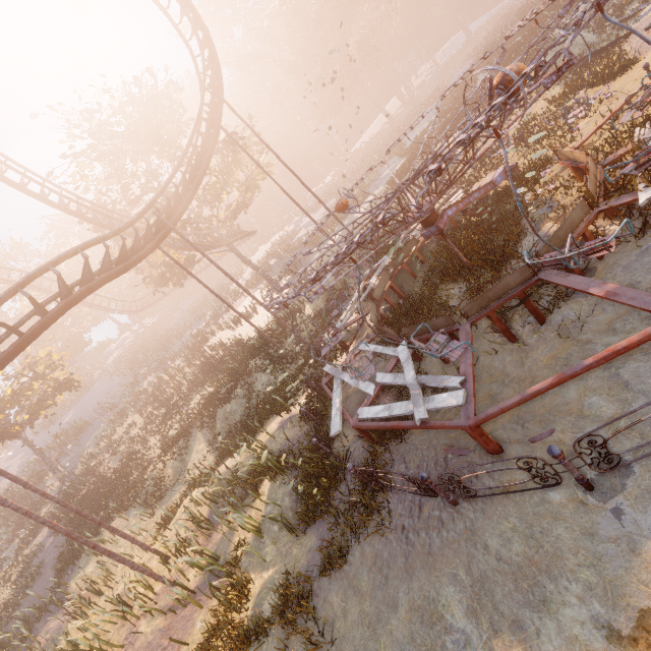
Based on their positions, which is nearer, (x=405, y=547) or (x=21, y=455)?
(x=405, y=547)

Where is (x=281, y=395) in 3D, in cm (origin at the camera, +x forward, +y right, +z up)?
(1470, -200, -315)

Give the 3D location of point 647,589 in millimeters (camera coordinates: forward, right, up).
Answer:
(3449, 3411, -2797)

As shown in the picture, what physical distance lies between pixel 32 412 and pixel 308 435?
24.6 metres

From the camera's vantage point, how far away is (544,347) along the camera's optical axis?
6.59 metres

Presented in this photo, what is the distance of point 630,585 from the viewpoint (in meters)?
3.56

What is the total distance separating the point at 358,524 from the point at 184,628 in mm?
6436

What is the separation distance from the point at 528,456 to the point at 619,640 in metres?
1.83

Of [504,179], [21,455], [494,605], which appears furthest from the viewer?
[21,455]

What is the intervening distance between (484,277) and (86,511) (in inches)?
1039

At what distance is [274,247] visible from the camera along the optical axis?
48.3 m

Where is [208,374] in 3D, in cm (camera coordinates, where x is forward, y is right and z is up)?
(2650, -956, -402)

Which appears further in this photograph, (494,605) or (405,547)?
(405,547)

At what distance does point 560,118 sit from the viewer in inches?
493

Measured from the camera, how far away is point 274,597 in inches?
287

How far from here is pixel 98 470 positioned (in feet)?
85.1

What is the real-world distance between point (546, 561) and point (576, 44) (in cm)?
2420

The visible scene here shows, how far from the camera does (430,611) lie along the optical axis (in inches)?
189

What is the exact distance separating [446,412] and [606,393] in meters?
3.13

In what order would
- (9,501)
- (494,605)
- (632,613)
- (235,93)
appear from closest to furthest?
(632,613), (494,605), (9,501), (235,93)

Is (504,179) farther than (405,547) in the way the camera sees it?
Yes

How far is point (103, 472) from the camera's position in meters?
25.3

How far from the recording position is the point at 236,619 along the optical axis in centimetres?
768
